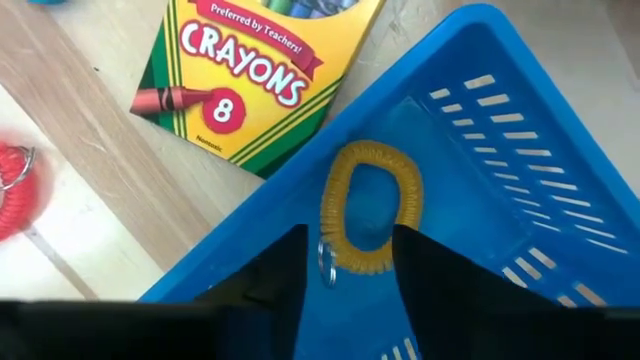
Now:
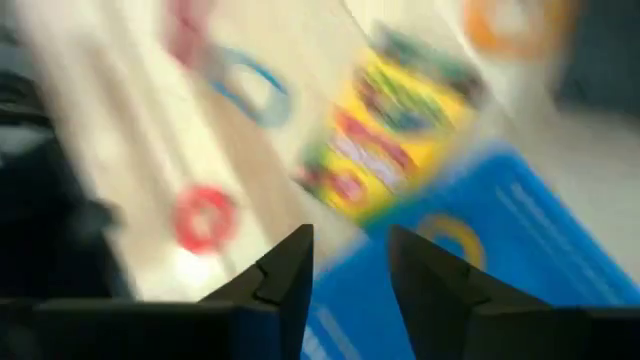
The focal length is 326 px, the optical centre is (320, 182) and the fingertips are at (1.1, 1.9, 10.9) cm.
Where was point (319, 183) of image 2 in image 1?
[175, 111]
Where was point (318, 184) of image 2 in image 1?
[173, 112]
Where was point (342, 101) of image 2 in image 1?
out of view
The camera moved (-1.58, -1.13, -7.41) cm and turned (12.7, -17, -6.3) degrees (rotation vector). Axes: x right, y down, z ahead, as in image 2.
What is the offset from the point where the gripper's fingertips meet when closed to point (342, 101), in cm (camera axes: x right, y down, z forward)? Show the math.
In image 1: out of view, so can't triangulate
Depth: about 20.9 cm
Right of the camera = (x - centre x) * depth / focal length = (342 - 320) * 20.9 / 326 = 1.4 cm
Down from the camera = (y - centre y) * depth / focal length = (101 - 182) * 20.9 / 326 = -5.2 cm
From the fingertips = (right, down, depth) - fingertips = (1.4, -5.2, 20.9) - (1.1, 1.9, 10.9) = (0.3, -7.1, 10.0) cm
Would the fingertips close on that exact spot? no
